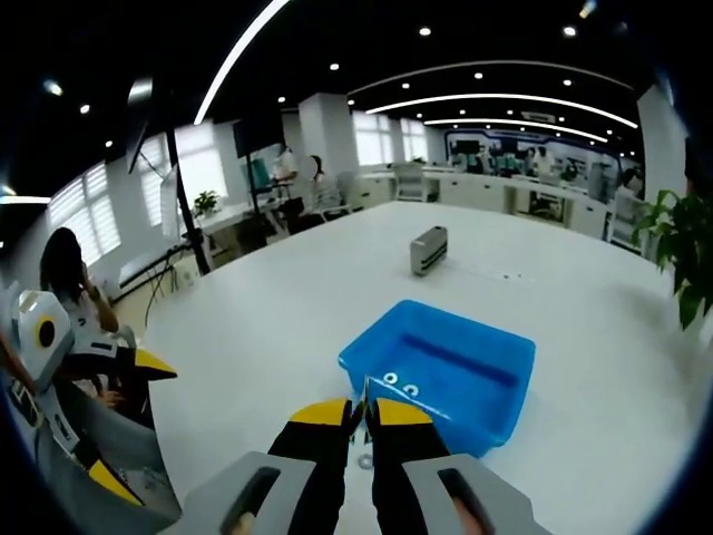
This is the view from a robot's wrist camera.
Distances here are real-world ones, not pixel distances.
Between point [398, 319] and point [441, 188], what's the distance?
267.0 centimeters

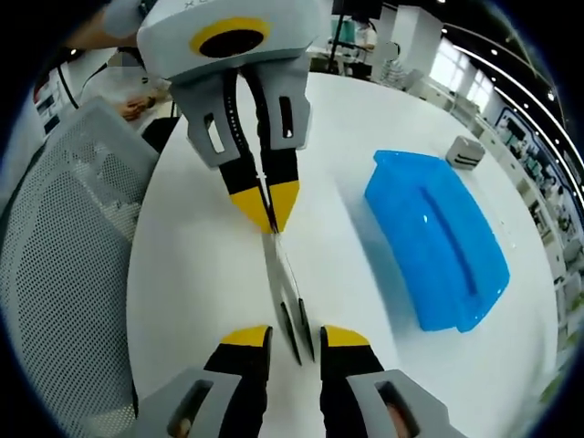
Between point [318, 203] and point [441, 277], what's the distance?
12.6 centimeters

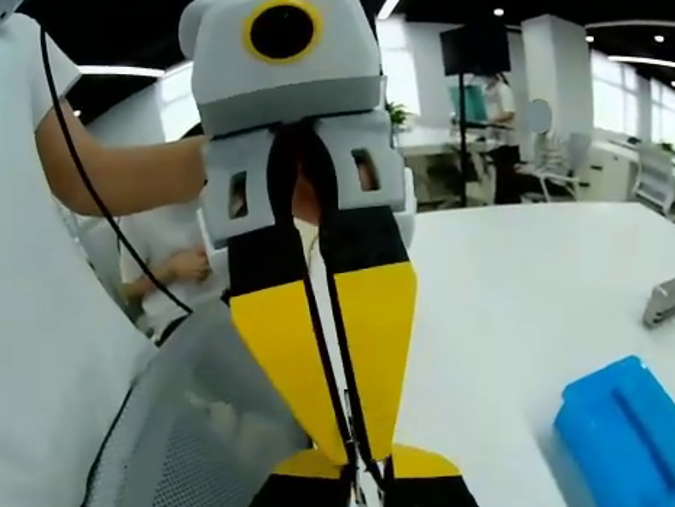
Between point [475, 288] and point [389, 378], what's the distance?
41.0 centimeters

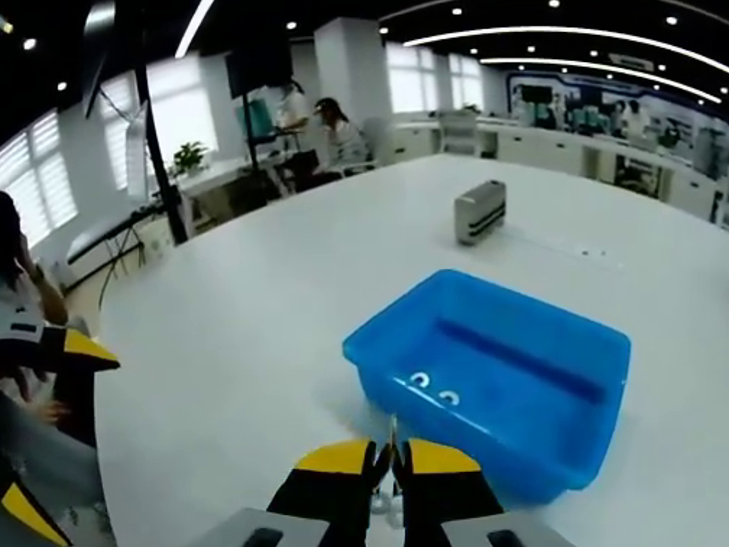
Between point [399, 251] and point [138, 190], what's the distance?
60.2 centimeters

